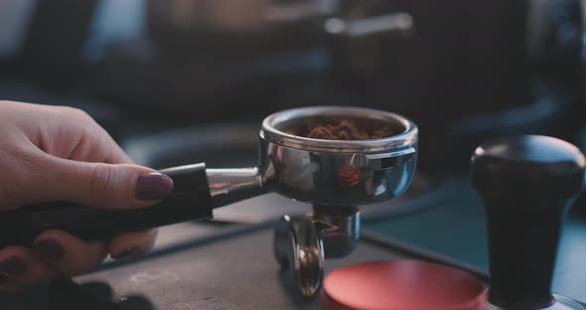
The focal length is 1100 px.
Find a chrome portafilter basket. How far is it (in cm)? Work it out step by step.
Position in the image: (332, 184)
Opposite edges: (288, 267), (371, 110)
Apparent span = sqrt((371 - 288)**2 + (267 - 110)**2) = 178 px
True span ~ 7.9 cm
Depth = focal length * true span / apparent span = 1100 * 7.9 / 178 = 48.8 cm
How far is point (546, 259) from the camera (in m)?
0.477
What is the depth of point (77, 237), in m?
0.504
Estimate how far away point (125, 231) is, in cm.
51.2
